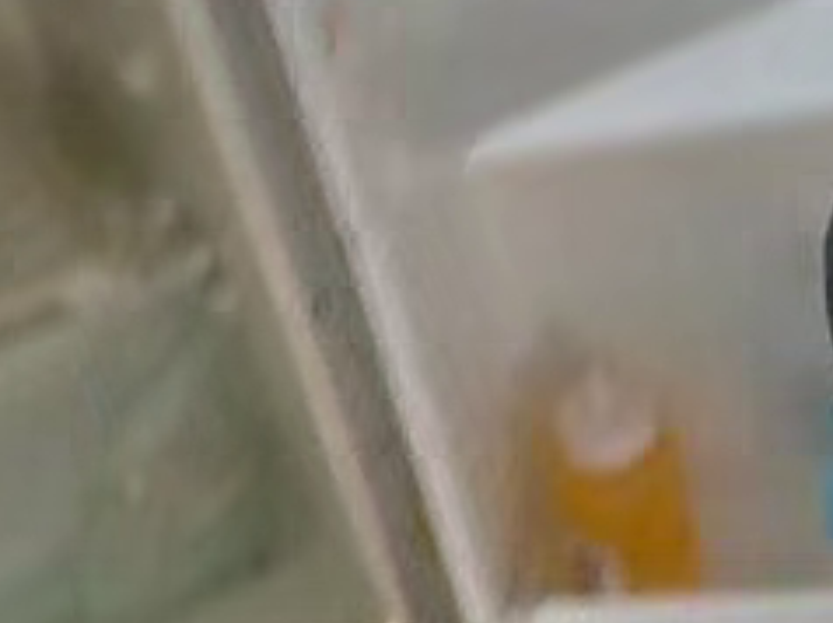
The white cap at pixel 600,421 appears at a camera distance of 0.53 metres.
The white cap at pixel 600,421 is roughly 0.04 metres across.
